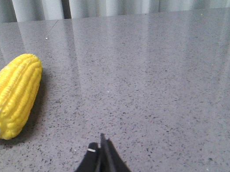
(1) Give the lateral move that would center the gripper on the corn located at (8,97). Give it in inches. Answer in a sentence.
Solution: For the fingers to line up with the corn located at (8,97), the hand should shift 3.4 inches to the left.
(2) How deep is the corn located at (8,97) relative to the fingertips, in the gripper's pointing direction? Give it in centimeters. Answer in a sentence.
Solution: The approach depth from the fingertips to the corn located at (8,97) is about 9.3 centimeters.
